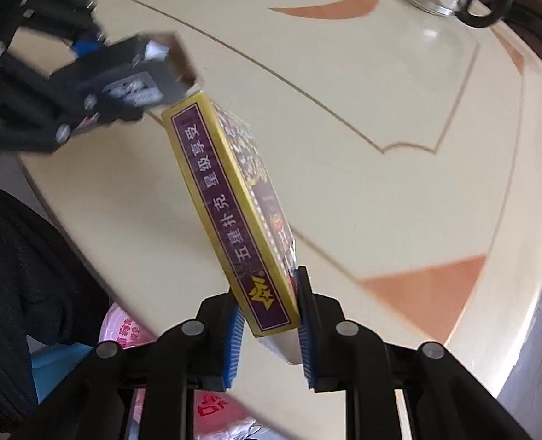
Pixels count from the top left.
[request] distance camera point <255, 164>
1) 6.3 cm
2) 11.8 cm
3) 22.1 cm
[reply] 2) 11.8 cm
[request] distance camera point <147, 112>
1) 43.9 cm
2) 20.7 cm
3) 9.8 cm
[reply] 2) 20.7 cm
[request] distance camera point <203, 188>
1) 15.3 cm
2) 25.6 cm
3) 9.1 cm
[reply] 3) 9.1 cm
[request] distance camera point <214, 208>
1) 37.8 cm
2) 23.5 cm
3) 9.2 cm
4) 14.7 cm
[reply] 3) 9.2 cm
[request] distance camera point <424, 114>
1) 10.3 cm
2) 23.3 cm
3) 6.9 cm
4) 15.5 cm
[reply] 2) 23.3 cm
[request] distance camera point <283, 367>
1) 36.2 cm
2) 17.3 cm
[reply] 2) 17.3 cm
[request] Is point <274, 18> less than 10 cm from the camera?
1) Yes
2) No
[reply] 2) No
[request] distance point <283, 367> and point <255, 164>
1) 7.0 cm
2) 13.6 cm
[reply] 2) 13.6 cm
